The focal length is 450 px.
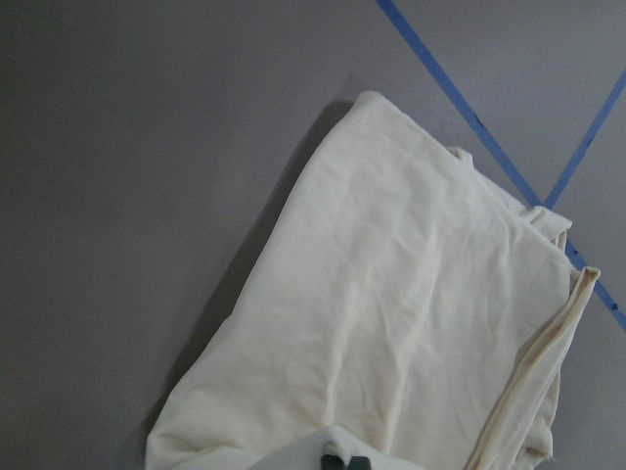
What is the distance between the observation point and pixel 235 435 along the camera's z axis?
248 millimetres

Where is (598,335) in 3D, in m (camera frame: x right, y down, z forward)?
(0.254, 0.087, 0.405)

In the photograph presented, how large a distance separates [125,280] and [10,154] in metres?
0.081

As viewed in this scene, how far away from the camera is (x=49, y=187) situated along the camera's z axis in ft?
0.735

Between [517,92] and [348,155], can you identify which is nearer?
[348,155]

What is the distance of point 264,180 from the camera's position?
10.61 inches

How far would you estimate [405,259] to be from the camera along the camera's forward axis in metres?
0.297

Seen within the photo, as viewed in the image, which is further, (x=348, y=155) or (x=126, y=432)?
(x=348, y=155)

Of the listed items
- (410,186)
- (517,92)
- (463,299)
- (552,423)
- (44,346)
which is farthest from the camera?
(552,423)

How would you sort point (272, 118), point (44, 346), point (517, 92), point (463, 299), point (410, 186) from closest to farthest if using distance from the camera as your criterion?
point (44, 346) < point (272, 118) < point (410, 186) < point (463, 299) < point (517, 92)

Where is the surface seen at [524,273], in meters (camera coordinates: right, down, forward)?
(0.164, 0.028, 0.353)

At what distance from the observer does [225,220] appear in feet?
0.855

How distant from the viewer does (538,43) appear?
36.1 centimetres

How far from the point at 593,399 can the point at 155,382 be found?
377 mm

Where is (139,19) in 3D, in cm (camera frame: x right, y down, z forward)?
(-9.1, -11.5, 23.8)

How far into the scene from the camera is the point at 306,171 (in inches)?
10.81

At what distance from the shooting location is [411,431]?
1.015 ft

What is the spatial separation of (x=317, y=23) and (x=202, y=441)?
25.1cm

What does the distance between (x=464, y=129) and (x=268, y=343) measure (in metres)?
0.206

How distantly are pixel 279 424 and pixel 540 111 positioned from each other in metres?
0.307

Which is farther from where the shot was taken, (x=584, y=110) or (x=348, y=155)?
(x=584, y=110)

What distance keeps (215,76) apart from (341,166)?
0.296 ft

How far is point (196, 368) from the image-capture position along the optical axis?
0.247 metres
